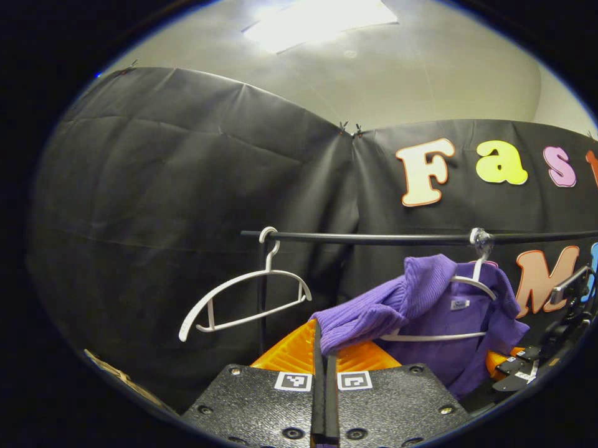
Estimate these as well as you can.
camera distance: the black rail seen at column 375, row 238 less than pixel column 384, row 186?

yep

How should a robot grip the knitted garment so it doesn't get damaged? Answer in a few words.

Gently, without snagging the knit

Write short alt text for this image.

Robot gripper facing a clothes rail with a purple sweater

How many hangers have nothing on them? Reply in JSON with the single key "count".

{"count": 1}

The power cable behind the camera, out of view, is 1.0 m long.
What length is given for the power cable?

1.0 m

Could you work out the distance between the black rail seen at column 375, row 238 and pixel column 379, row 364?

Somewhere around 0.214 m.

